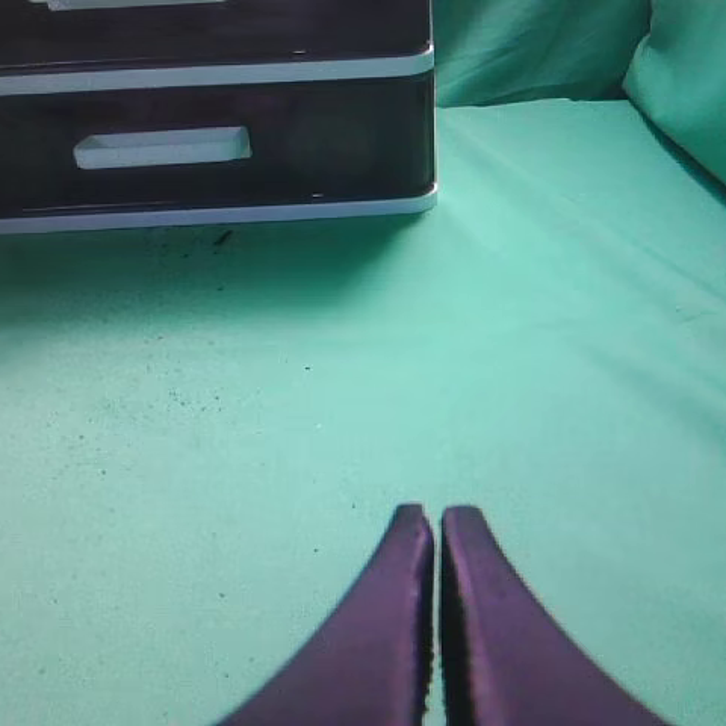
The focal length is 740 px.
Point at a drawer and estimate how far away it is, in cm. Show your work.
Pixel: (321, 142)
Endpoints: (188, 87), (195, 207)
Size in the image = sqrt((195 - 188)**2 + (207 - 87)**2) = 120 px
Actual size ~ 7.6 cm
Distance = focal length * actual size / size in the image = 740 * 7.6 / 120 = 46.9 cm
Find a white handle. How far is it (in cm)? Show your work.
Pixel: (200, 144)
Endpoints: (74, 153), (248, 143)
Size in the image = sqrt((248 - 74)**2 + (153 - 143)**2) = 174 px
Actual size ~ 9.9 cm
Distance = focal length * actual size / size in the image = 740 * 9.9 / 174 = 42.1 cm
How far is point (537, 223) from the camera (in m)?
0.470
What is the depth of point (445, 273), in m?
0.429
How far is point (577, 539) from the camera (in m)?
0.278
